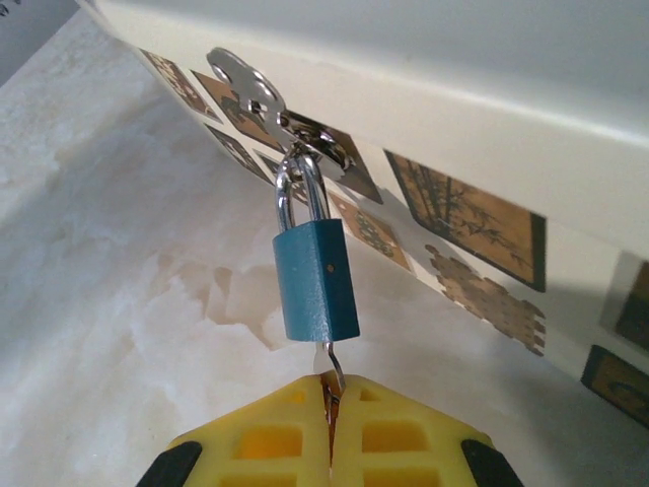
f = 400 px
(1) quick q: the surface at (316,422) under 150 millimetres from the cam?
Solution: Yes.
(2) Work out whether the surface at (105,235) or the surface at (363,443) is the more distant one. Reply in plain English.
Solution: The surface at (105,235), by depth.
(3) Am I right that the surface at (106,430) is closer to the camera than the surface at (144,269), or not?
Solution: Yes.
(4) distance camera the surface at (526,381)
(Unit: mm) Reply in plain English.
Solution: I'd estimate 94 millimetres.
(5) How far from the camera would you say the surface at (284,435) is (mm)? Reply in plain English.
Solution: Roughly 72 millimetres from the viewpoint.
